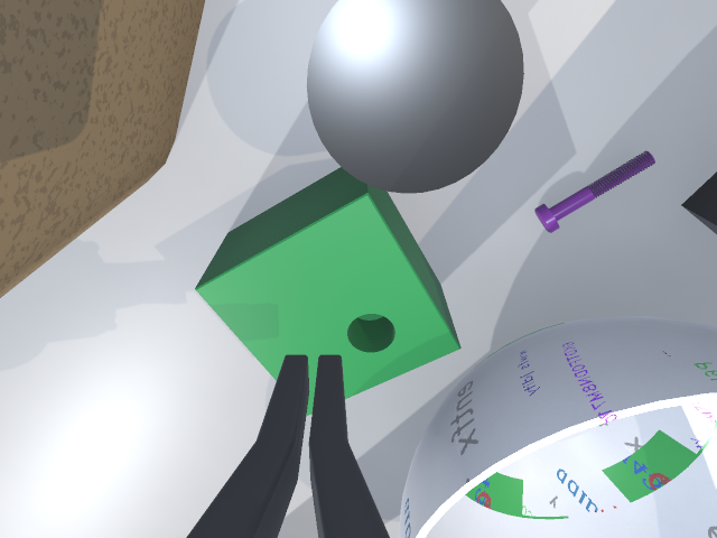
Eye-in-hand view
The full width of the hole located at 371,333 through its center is 1.6 cm.
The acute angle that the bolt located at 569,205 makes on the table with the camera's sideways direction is 36°.
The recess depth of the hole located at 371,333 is 1.9 cm.
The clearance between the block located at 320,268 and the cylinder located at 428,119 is 0.7 cm.
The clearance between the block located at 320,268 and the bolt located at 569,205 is 4.6 cm.
